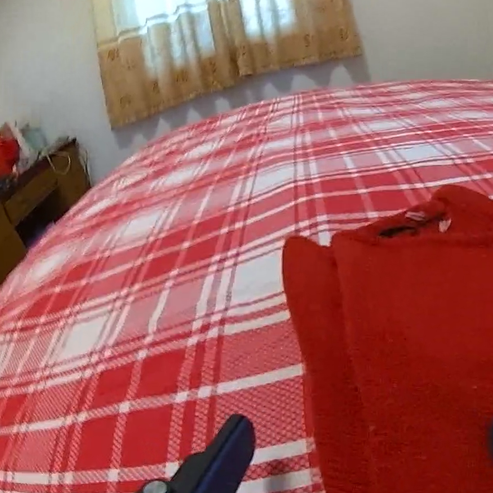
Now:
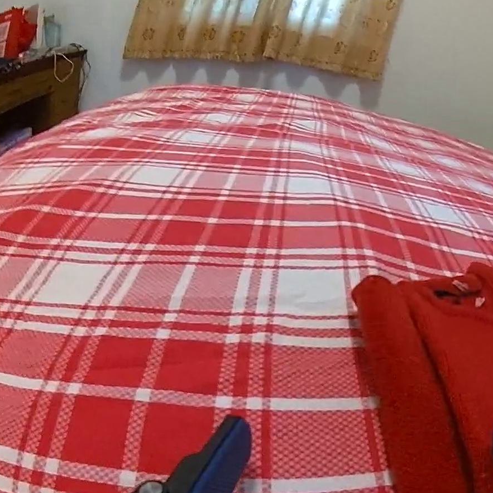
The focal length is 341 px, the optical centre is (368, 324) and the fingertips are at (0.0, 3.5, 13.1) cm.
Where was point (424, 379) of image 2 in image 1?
[349, 329]
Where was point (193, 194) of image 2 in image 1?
[172, 228]
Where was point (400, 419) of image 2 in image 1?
[318, 379]
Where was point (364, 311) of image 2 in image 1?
[287, 278]
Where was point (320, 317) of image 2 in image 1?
[270, 296]
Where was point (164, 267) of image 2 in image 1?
[147, 299]
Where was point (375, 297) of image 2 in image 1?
[293, 261]
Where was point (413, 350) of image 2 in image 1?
[337, 301]
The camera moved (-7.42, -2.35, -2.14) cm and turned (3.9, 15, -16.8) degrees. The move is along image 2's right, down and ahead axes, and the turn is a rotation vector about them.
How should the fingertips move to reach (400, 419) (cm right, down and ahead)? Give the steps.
Same point in image 1: (318, 379)
Lens distortion: small
Corrected for the turn = (318, 379) rotated by (-3.9, -15, 16.8) degrees = (202, 376)
Disparity in x = 202 − 400 = -198 px
Pixels from centre = 202 − 368 = -166 px
Depth = (focal length × move right − pixels from centre × move ahead) / disparity = (341 × (-7.42) − (-166) × (-2.14)) / (-198) = (-2530.22 − 355.24) / (-198) = -2885.46 / (-198) = 14.6 cm
Right of the camera ≈ 1.4 cm
Down from the camera ≈ 4.2 cm
From the fingertips = (right, down, depth) − fingertips = (1.4, 4.2, 14.6) − (0.0, 3.5, 13.1) = (1.4, 0.7, 1.5) cm
Between the fingers? maybe
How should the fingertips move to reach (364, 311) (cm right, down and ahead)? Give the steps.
Same point in image 1: (287, 278)
Lens distortion: small
Corrected for the turn = (287, 278) rotated by (-3.9, -15, 16.8) degrees = (202, 261)
Disparity in x = 202 − 364 = -162 px
Pixels from centre = 202 − 368 = -166 px
Depth = (focal length × move right − pixels from centre × move ahead) / disparity = (341 × (-7.42) − (-166) × (-2.14)) / (-162) = (-2530.22 − 355.24) / (-162) = -2885.46 / (-162) = 17.8 cm
Right of the camera = (x − centre x) × depth / focal length = (364 − 368) × 17.8 / 341 = -0.2 cm
Down from the camera = (y − centre y) × depth / focal length = (311 − 324) × 17.8 / 341 = -0.7 cm
From the fingertips = (right, down, depth) − fingertips = (-0.2, -0.7, 17.8) − (0.0, 3.5, 13.1) = (-0.2, -4.2, 4.7) cm
Between the fingers? no
